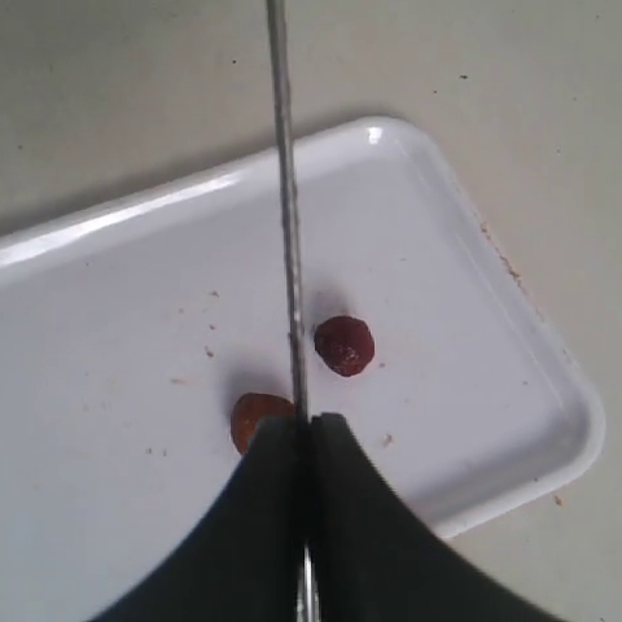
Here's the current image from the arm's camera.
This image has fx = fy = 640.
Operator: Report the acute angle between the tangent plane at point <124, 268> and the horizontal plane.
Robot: 0°
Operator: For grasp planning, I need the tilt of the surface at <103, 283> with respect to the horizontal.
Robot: 1°
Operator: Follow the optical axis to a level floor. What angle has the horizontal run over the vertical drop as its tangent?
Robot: 24°
